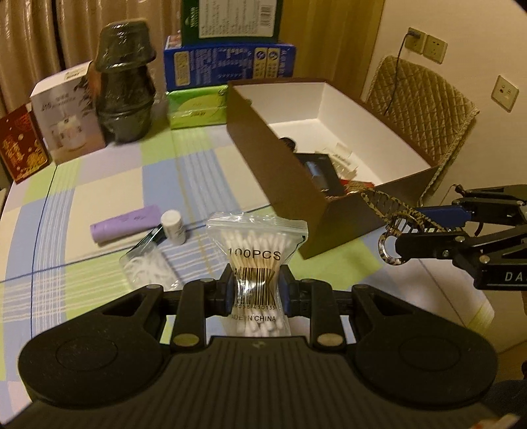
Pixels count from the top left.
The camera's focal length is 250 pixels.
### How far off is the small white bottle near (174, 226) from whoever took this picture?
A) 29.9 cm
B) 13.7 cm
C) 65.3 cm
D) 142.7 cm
A

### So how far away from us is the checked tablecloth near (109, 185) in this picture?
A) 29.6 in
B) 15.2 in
B

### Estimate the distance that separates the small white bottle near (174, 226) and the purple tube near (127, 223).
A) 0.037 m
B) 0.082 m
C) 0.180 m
B

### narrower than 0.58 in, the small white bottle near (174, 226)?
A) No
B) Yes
A

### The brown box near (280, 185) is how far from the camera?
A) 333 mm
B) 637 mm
A

